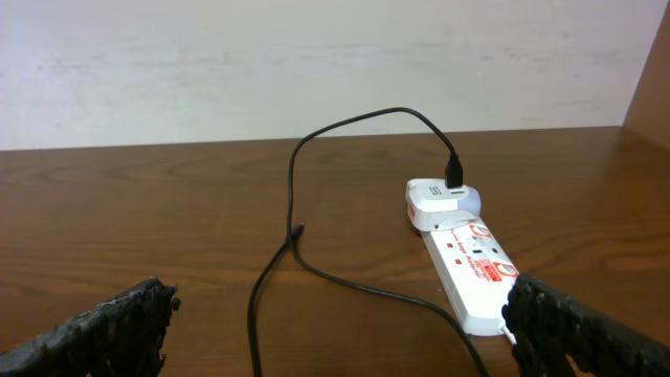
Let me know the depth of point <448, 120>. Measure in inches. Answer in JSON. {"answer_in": 24.5}
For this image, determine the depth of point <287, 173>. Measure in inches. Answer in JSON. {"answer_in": 20.4}
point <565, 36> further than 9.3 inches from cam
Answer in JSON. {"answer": true}
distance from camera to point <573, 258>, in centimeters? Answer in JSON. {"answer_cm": 34.5}
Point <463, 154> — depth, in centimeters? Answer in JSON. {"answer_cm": 55.3}
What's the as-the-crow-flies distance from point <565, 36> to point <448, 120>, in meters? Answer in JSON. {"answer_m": 0.224}
